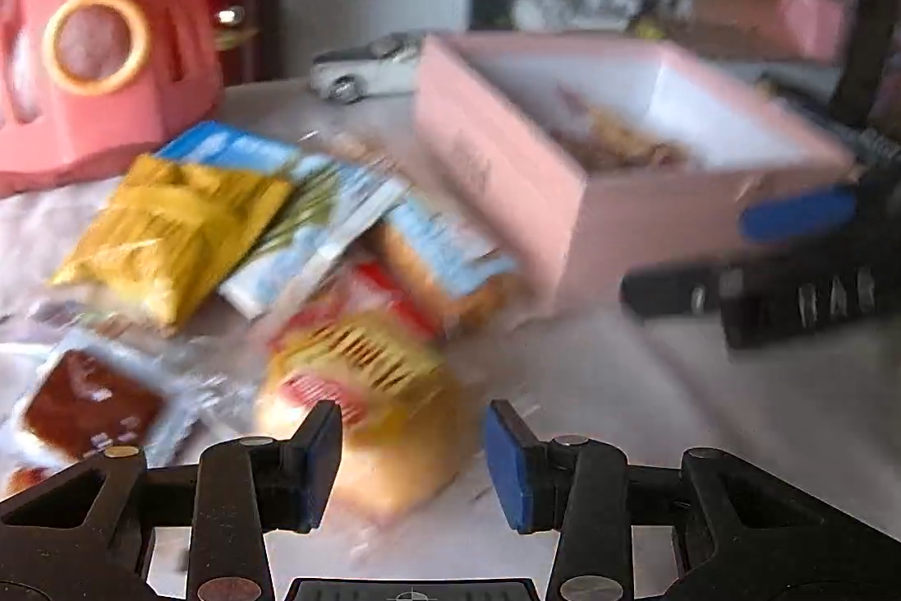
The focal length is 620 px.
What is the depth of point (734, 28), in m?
2.003
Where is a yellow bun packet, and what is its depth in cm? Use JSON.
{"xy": [375, 413], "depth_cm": 16.8}
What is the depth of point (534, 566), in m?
0.162
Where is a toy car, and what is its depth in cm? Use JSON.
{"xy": [367, 68], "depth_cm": 43.0}
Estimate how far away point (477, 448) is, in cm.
19.7
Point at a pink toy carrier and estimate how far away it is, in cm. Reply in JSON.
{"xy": [71, 52], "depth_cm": 27.3}
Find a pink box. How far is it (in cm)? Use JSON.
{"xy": [515, 183], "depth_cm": 26.8}
